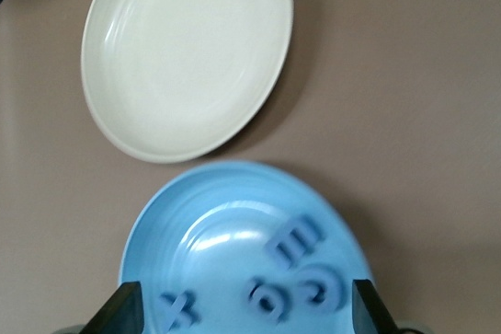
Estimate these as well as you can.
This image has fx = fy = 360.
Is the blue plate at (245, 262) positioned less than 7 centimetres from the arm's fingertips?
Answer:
No.
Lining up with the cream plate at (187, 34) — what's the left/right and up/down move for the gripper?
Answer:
Approximately 5.8 centimetres left and 14.4 centimetres up.
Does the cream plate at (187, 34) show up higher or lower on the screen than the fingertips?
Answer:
The cream plate at (187, 34) is higher in the picture.
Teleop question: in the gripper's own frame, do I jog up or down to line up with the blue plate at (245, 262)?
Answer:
Shift down.
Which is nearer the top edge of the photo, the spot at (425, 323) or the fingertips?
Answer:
The fingertips are nearer the top of the photo than the spot at (425, 323).
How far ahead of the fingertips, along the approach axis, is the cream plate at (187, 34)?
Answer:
14.8 centimetres or so.
